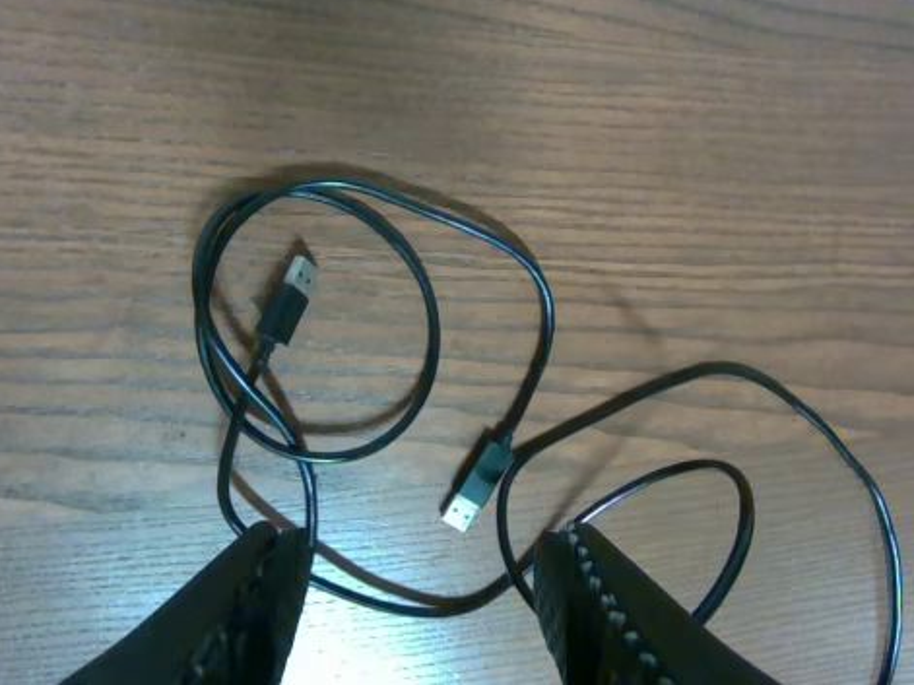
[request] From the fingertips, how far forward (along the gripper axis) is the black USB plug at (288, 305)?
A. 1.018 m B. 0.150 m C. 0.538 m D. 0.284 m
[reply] B.
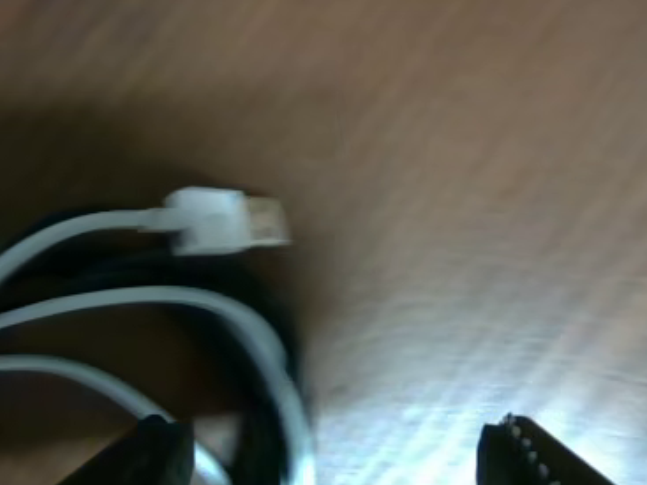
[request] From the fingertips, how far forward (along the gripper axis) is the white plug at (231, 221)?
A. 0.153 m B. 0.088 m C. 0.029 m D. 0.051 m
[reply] D.
